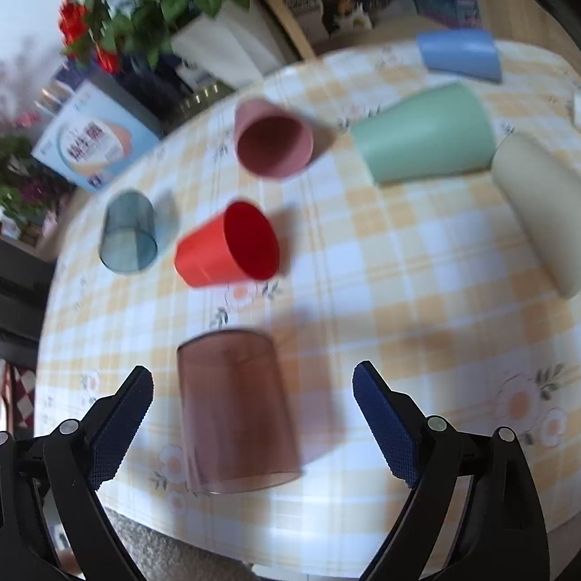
Q: If the image were cropped to keep only x >= width / 2, would the teal cup near (439, 132) be cut out?
A: no
Q: Were the photo printed and hung upside down on a wall, which of the red cup near (236, 246) or the teal cup near (439, 132) would be seen nearer the ceiling?
A: the red cup
Q: Using column numbers that increase to the right, is the column of the red cup near (236, 246) the smaller number compared with the teal cup near (439, 132)?
A: yes
